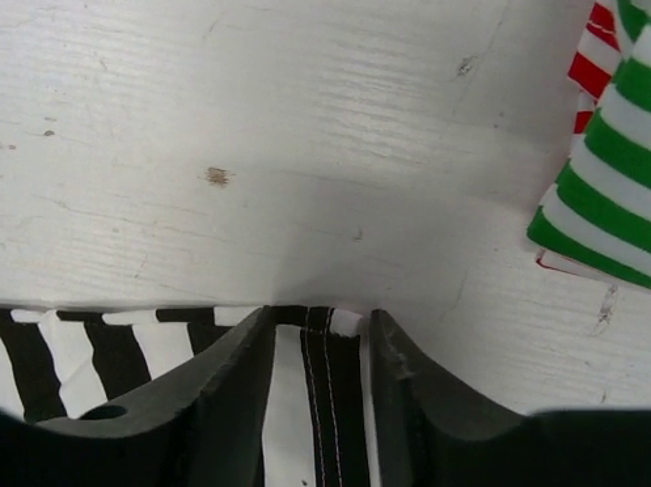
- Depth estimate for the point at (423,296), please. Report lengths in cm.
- 14.4 cm
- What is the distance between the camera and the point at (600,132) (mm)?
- 77 mm
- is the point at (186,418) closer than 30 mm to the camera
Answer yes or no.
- No
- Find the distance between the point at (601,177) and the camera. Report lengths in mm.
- 78 mm
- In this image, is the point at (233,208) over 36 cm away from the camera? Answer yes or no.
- No
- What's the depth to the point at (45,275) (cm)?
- 17.4 cm
